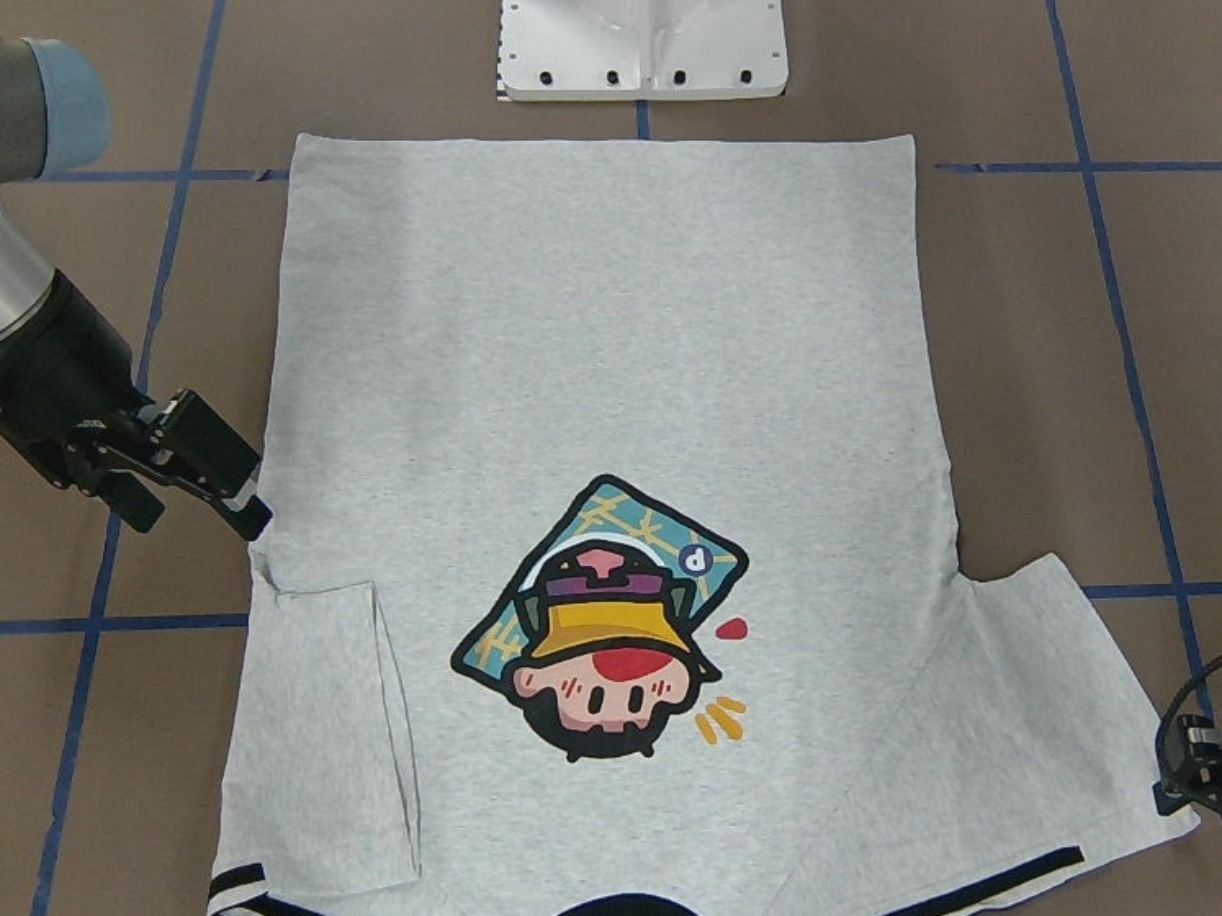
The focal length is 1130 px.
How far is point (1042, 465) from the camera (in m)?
0.892
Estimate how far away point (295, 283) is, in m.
0.928
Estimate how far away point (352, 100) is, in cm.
101.8
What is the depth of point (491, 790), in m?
0.774
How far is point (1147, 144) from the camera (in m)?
1.034
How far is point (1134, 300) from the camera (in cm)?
96.7
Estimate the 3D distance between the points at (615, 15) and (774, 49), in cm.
14.9
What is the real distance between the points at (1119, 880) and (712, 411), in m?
0.446
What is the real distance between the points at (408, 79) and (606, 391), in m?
0.370
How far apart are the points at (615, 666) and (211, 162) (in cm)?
56.9
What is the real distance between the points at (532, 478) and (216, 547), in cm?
23.8
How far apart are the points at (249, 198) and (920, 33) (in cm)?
63.1
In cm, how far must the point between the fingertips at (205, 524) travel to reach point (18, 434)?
12.8
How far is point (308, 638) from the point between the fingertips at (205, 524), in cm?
15.4
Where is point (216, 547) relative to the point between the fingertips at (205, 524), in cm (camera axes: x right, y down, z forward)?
-6.6, 2.7, 16.0
